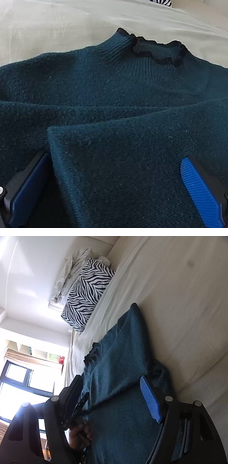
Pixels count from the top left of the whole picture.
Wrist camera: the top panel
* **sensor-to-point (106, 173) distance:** 9.9 cm
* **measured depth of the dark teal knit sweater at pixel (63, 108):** 12.1 cm
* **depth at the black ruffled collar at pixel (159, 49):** 21.4 cm
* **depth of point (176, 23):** 38.7 cm
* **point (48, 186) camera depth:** 9.9 cm
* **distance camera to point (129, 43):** 18.9 cm
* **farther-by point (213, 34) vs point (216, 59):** 11.4 cm
